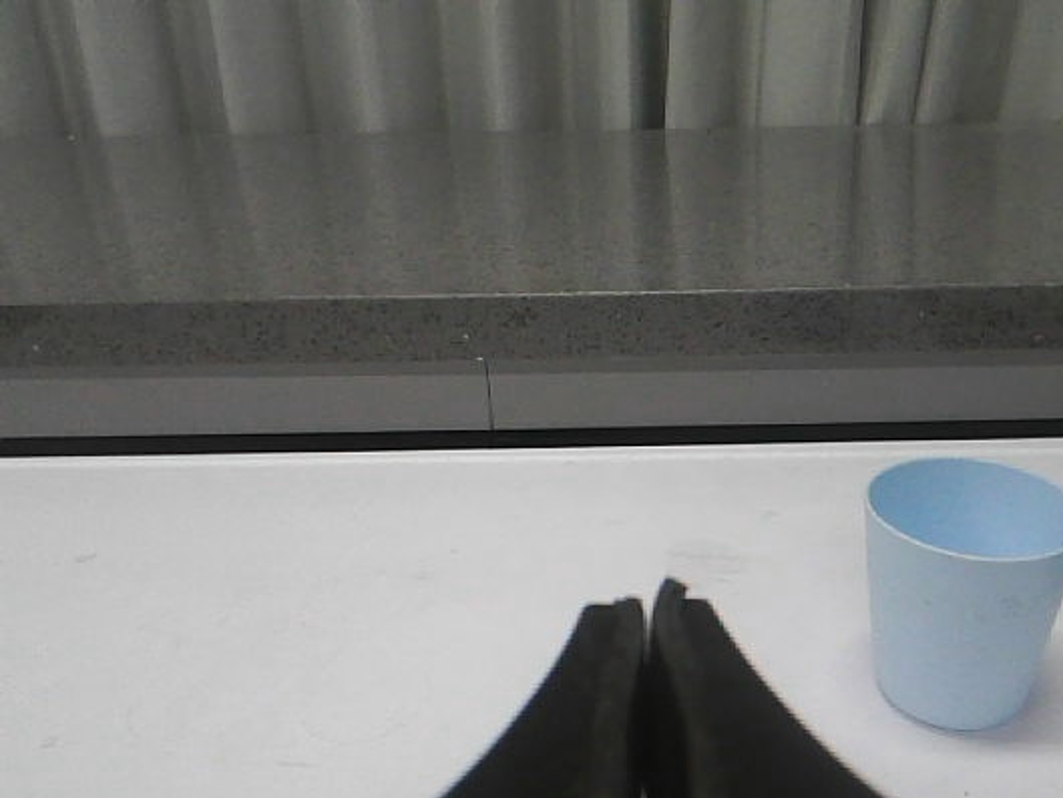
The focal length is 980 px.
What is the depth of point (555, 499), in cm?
53.4
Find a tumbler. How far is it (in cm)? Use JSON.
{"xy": [969, 587], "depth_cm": 33.3}
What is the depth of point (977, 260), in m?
0.589
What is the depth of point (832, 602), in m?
0.446
